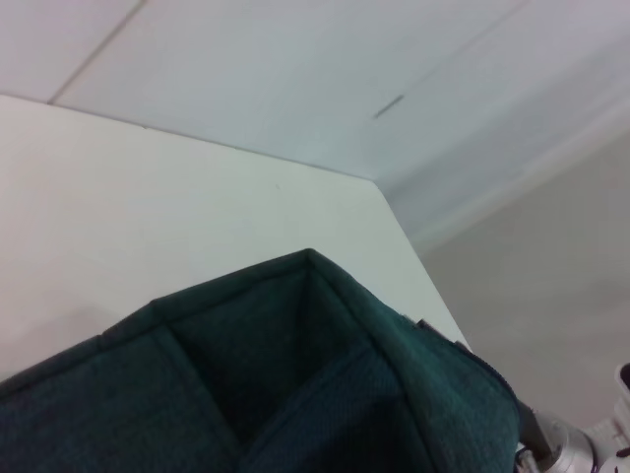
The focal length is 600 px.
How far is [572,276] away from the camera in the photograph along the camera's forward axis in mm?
1373

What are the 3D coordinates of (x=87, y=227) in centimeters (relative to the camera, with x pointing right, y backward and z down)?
(-14.2, -38.8, -0.8)

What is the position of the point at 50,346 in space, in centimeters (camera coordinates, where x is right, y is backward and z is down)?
(-13.6, -32.0, 5.7)

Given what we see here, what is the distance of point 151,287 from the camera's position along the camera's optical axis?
40.5 centimetres

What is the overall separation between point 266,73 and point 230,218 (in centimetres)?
12.9

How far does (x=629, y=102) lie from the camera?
1112 mm

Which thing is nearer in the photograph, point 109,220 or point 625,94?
point 109,220

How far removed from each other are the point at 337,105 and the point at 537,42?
0.257m

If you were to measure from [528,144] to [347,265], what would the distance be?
1.806ft

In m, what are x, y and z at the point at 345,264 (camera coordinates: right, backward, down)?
(0.041, -0.676, 0.029)

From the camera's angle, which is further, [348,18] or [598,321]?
[598,321]

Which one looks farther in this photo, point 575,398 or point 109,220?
point 575,398

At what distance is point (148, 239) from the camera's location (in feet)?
1.404

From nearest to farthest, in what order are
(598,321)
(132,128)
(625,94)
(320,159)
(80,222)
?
1. (80,222)
2. (132,128)
3. (320,159)
4. (625,94)
5. (598,321)

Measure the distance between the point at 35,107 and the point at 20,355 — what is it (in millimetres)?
187

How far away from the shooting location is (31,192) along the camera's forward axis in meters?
0.366

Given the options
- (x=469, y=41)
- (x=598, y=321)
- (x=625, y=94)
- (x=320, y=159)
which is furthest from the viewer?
(x=598, y=321)

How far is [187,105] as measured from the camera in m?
0.505

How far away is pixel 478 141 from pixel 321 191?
0.330 metres

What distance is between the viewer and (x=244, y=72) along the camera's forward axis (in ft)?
1.626

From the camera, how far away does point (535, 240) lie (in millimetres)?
1396

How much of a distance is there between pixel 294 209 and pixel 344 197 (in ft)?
0.504

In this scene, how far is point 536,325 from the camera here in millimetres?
1408
